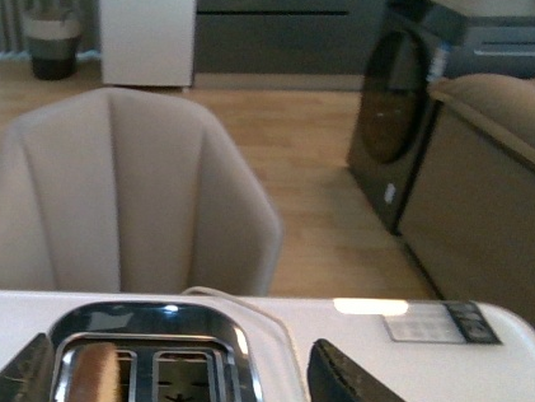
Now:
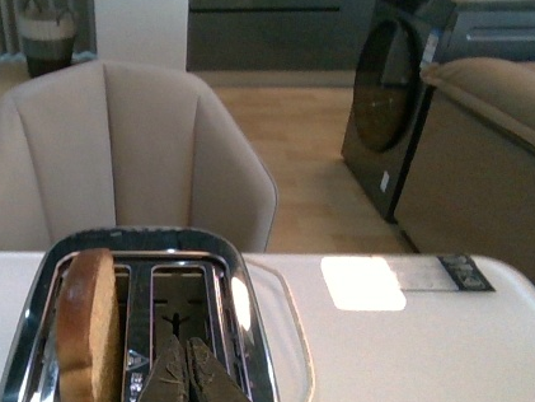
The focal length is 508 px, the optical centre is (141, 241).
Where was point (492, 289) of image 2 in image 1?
[500, 342]
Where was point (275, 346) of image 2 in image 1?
out of view
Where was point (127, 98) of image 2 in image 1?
[132, 129]
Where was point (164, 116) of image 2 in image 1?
[169, 147]
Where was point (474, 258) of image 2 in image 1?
[481, 307]
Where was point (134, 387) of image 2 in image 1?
out of view
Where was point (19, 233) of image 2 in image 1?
[22, 265]
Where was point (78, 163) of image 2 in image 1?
[81, 193]
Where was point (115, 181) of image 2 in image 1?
[118, 211]
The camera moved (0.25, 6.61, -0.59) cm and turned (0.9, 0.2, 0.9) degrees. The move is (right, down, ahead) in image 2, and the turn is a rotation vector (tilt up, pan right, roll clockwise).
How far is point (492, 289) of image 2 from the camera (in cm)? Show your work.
Same point in image 1: (500, 342)
Lens distortion: small
With the camera's turn undone = (500, 342) rotated by (-0.9, -0.2, -0.9) degrees = (500, 344)
Shift in y = 344 - 289 = 55 px
Pixels from centre = 344 - 241 = 103 px
Depth = (focal length · move down - pixels from centre · move ahead) / shift = (508 · 6.61 - 103 · (-0.59)) / 55 = (3357.88 - (-60.77)) / 55 = 3418.65 / 55 = 62.2 cm
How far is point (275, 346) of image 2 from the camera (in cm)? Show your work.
Same point in image 1: out of view, so can't triangulate
Depth ≈ 54.4 cm
